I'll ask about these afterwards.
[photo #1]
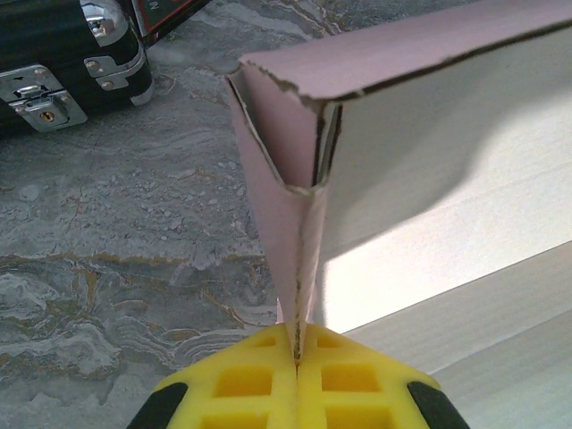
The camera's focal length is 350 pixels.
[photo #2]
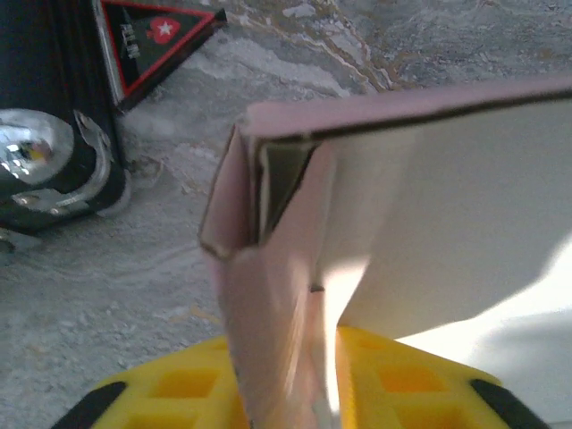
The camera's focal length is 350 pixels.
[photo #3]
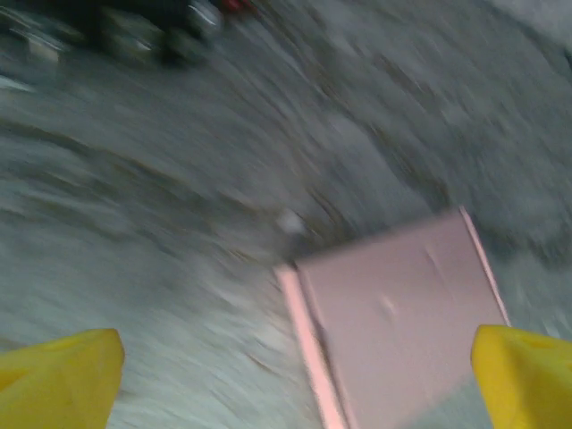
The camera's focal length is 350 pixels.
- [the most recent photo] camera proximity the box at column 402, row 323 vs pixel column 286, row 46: The box at column 402, row 323
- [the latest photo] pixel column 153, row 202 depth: 24.9 centimetres
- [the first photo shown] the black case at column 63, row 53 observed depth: 15.5 centimetres
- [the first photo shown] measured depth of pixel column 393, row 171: 8.7 centimetres
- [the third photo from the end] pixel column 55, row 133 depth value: 20.2 centimetres
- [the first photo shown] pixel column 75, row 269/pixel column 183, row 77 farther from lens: Pixel column 183, row 77
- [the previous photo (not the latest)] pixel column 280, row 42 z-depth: 17.5 centimetres
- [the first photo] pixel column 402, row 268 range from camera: 13.5 centimetres
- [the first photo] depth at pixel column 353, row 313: 14.9 centimetres
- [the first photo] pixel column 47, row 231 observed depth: 18.1 centimetres
